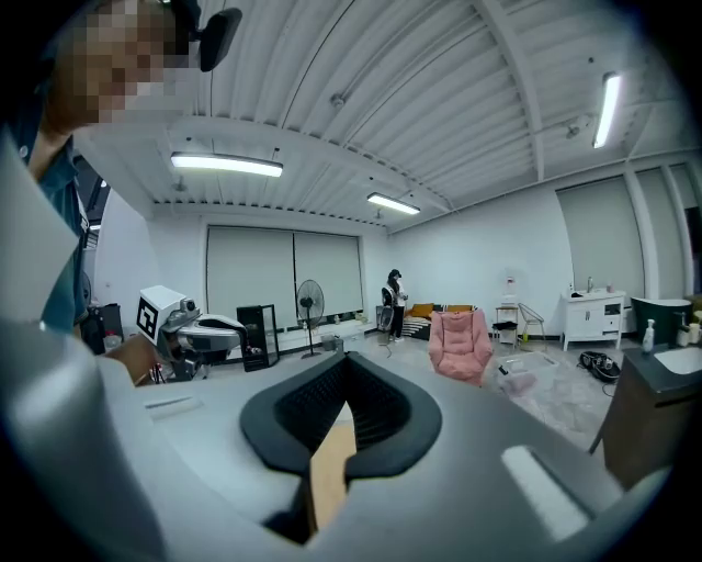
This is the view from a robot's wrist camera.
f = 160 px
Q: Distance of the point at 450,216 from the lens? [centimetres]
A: Somewhere near 335.8 centimetres.
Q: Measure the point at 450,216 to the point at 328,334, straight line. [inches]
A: Approximately 152.9 inches.
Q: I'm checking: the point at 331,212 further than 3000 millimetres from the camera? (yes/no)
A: Yes
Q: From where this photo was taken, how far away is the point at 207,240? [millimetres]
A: 2651 millimetres from the camera.
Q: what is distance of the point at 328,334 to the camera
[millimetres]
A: The point at 328,334 sits about 3658 millimetres away.
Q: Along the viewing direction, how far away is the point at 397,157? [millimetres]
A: About 1916 millimetres.
